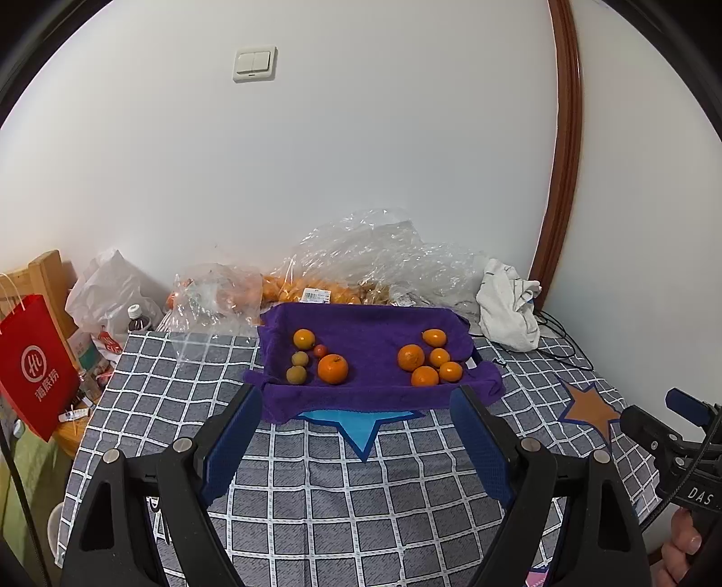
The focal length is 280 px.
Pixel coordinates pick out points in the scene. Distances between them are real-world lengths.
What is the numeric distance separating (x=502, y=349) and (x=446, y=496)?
13.16 inches

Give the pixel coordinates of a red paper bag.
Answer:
(34, 361)

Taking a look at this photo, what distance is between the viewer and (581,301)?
0.56 meters

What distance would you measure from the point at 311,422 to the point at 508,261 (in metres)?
0.68

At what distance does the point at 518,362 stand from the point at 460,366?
163mm

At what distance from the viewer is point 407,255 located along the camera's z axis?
0.60m

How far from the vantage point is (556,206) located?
1.904ft

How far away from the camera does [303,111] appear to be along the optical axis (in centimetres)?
44.9

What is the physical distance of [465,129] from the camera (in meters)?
0.50

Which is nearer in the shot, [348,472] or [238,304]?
[348,472]

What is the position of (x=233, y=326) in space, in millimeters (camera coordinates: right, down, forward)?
(-211, 23, 446)

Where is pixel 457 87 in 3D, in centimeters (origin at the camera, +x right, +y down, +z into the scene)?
(23.0, -51.4, 44.4)

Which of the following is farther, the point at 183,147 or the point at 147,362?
the point at 183,147

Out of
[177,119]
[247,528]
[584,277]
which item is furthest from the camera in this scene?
[584,277]

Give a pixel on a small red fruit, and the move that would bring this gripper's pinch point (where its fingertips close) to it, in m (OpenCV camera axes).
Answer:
(319, 350), offset (-0.055, 0.022, 0.286)

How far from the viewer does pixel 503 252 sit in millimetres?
681

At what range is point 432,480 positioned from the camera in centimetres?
26.7

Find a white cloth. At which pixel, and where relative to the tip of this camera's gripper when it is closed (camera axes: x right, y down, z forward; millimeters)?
[508, 305], offset (301, -50, 360)

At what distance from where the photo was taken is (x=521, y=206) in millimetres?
616

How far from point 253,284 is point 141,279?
368 mm

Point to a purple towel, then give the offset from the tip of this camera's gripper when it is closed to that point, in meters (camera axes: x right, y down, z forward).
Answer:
(370,328), offset (0.027, -0.008, 0.379)
